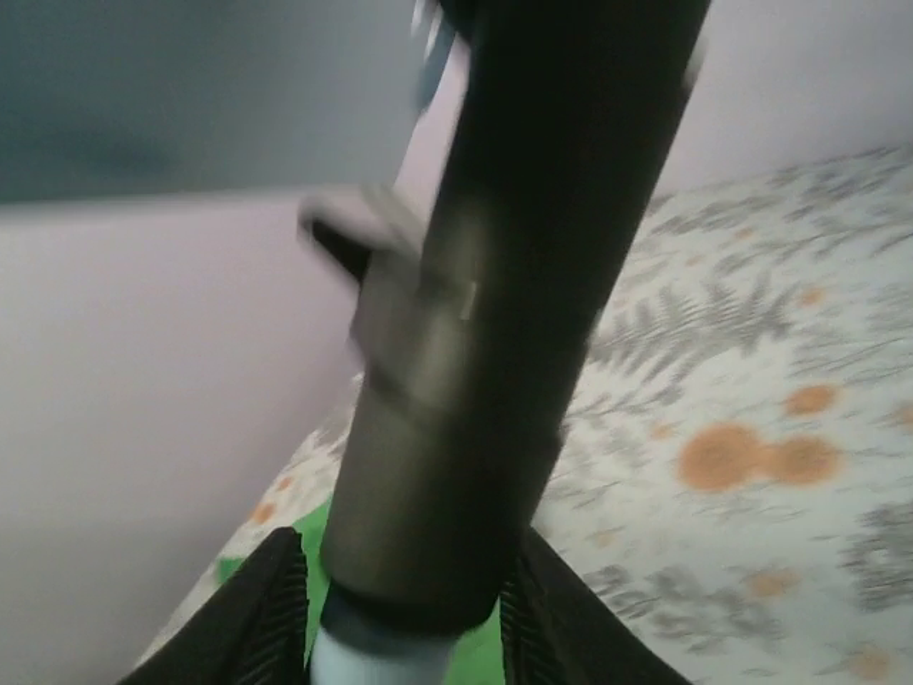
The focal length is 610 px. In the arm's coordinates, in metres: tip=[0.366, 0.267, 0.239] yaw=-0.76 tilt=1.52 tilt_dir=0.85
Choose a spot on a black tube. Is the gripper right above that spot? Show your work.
Black tube: pixel (504, 286)
Going straight down, the gripper lands at: (410, 565)
Error right in the picture ~ 0.038 m
Error up in the picture ~ 0.002 m
Picture right, in the arm's axes = (cos(yaw), sin(yaw)) = (cos(-0.76), sin(-0.76)) = (0.725, -0.689)
Picture up, in the arm's axes = (-sin(yaw), cos(yaw)) = (0.689, 0.725)
Move = error right * picture right + error up * picture up = 0.038 * (0.725, -0.689) + 0.002 * (0.689, 0.725) = (0.029, -0.025) m
Target = tip + move = (0.366, 0.267) + (0.029, -0.025) = (0.395, 0.242) m
Distance to move = sqrt(0.029**2 + (-0.025)**2) = 0.038 m
Lined up (within 0.02 m)? 0.038 >= 0.02, so no
